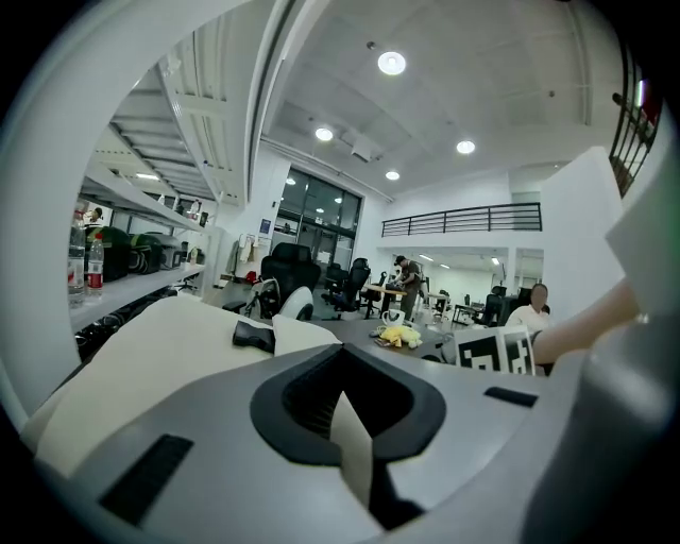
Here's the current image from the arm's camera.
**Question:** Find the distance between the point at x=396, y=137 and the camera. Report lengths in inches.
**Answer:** about 173.0 inches

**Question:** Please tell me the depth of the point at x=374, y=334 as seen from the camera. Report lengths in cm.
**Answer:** about 59.6 centimeters

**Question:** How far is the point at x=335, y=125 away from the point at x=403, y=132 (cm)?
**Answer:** about 227.3 centimeters

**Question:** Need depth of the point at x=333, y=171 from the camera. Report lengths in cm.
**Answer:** about 587.6 centimeters

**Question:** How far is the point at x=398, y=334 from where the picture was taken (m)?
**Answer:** about 0.561 meters

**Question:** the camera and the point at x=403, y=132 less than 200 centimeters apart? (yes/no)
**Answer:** no

